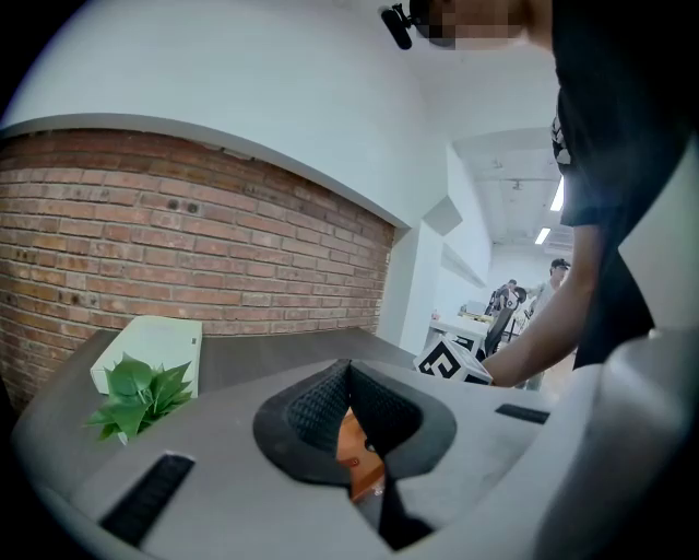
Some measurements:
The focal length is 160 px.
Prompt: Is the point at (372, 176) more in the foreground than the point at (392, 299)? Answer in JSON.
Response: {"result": true}

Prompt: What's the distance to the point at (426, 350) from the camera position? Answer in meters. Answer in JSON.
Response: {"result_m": 0.217}

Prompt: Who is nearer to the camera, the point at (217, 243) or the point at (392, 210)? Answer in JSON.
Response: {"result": "point at (217, 243)"}

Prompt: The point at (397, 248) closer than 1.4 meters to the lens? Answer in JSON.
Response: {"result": true}

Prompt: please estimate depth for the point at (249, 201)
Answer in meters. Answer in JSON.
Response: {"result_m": 0.534}

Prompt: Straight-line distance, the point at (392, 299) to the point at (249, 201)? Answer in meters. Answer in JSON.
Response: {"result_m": 0.968}

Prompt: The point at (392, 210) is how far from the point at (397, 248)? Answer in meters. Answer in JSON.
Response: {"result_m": 0.304}

